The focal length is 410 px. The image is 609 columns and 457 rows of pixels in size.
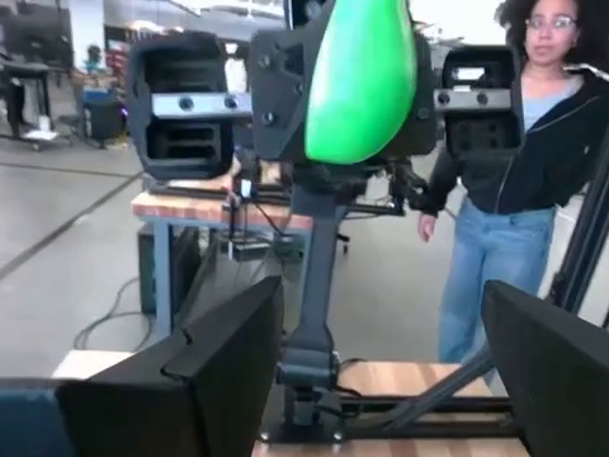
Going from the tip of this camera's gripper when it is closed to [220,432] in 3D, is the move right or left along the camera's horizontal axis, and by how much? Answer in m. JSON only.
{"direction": "left", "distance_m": 0.035}

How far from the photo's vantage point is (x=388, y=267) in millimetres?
3226

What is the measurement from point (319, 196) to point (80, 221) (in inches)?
146.31

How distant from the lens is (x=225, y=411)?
0.071 m

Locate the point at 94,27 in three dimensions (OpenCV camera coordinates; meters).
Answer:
(-2.474, -2.389, 5.124)

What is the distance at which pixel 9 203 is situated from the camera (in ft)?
12.153

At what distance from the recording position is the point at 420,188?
152.0cm

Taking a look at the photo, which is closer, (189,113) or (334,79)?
(334,79)

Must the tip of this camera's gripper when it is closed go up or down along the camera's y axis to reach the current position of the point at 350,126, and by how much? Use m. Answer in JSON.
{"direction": "up", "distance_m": 0.046}

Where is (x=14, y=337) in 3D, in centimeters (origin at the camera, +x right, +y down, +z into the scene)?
(-141.2, 53.3, 214.0)

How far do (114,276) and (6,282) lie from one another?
56.8cm

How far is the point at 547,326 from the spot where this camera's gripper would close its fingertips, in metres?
0.043

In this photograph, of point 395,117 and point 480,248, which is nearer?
point 395,117

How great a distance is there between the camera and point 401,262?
3.326m

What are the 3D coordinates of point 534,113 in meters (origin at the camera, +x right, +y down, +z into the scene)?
(0.624, -0.312, 1.055)

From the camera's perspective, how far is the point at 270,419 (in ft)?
2.026

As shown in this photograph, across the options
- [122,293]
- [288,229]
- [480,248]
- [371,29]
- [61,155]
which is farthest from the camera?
[61,155]

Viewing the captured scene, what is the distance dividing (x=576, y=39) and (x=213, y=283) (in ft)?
7.126

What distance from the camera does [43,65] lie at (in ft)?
17.284

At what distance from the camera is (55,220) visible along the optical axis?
3472mm

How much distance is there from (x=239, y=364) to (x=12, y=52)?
6.588 meters

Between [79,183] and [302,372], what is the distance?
449.4 centimetres

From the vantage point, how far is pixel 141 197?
1645mm

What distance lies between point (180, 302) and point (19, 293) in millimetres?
1129

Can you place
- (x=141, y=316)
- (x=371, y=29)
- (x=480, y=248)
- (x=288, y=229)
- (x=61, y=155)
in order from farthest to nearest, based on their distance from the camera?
(x=61, y=155) → (x=141, y=316) → (x=288, y=229) → (x=480, y=248) → (x=371, y=29)

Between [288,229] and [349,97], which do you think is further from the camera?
[288,229]

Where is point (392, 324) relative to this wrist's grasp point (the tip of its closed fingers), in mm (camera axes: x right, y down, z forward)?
(523, 568, 2369)
